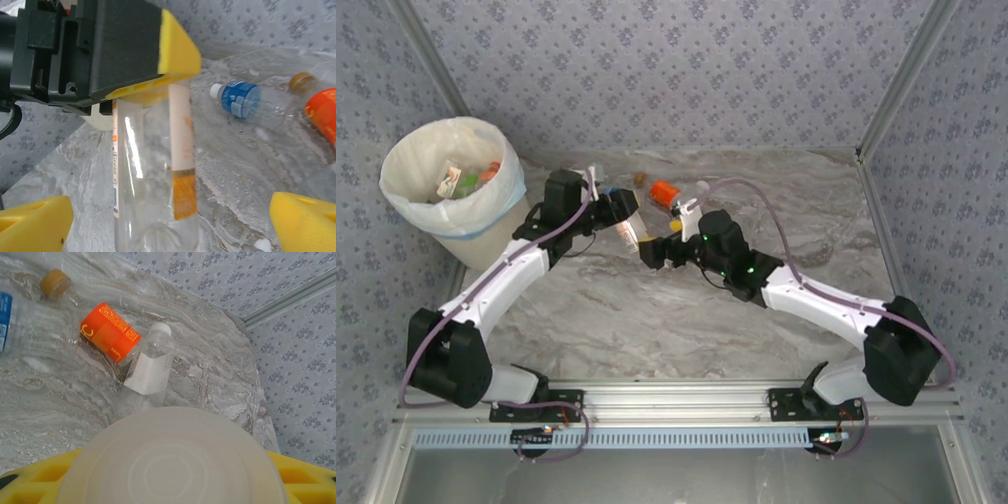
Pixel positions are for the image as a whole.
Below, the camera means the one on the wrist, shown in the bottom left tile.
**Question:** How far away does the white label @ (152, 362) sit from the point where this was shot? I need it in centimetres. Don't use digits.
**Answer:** Thirty-four centimetres.

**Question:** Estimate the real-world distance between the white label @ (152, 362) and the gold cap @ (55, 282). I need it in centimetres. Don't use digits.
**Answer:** Seventeen centimetres.

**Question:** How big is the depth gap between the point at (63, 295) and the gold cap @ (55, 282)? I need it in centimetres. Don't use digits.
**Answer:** Five centimetres.

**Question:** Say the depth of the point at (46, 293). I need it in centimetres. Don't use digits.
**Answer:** Twenty-eight centimetres.

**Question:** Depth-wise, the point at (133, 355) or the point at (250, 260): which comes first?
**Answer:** The point at (133, 355).

